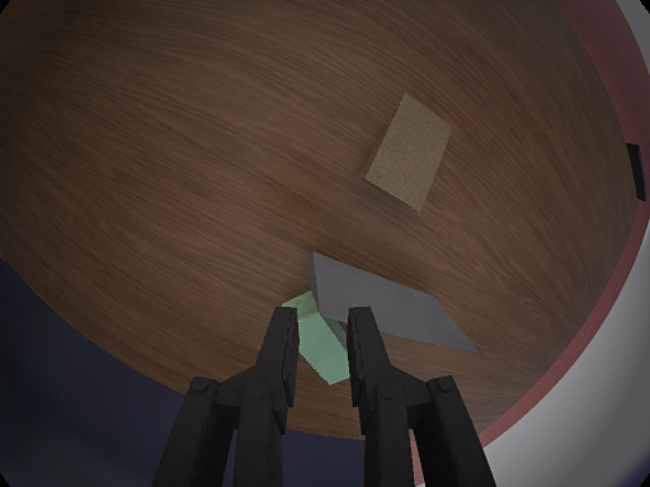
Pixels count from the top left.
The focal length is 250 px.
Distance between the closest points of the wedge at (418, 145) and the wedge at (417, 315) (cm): 6cm
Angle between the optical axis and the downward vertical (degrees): 21°
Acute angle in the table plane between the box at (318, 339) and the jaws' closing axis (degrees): 62°
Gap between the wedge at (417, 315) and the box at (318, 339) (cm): 1cm
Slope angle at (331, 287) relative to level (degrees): 90°
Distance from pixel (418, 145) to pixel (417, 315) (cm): 12cm
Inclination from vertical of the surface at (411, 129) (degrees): 76°
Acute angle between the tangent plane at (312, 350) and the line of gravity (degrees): 90°
